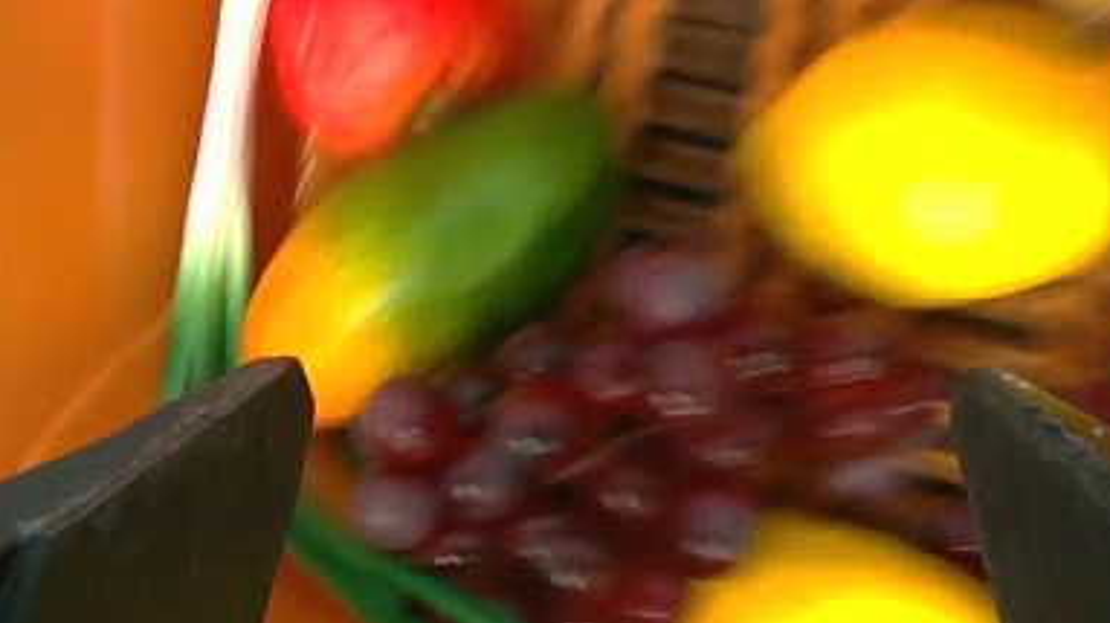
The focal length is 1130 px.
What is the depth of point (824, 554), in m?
0.266
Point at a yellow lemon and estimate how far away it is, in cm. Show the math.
Position in the image: (954, 157)
Edge pixels: (906, 18), (997, 293)
Apparent span = √((997 − 906)² + (293 − 18)²) = 290 px
Actual span ≈ 6.6 cm
Depth = focal length × actual span / apparent span = 1130 × 6.6 / 290 = 25.7 cm
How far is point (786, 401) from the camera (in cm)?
25.7
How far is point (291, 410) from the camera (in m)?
0.141
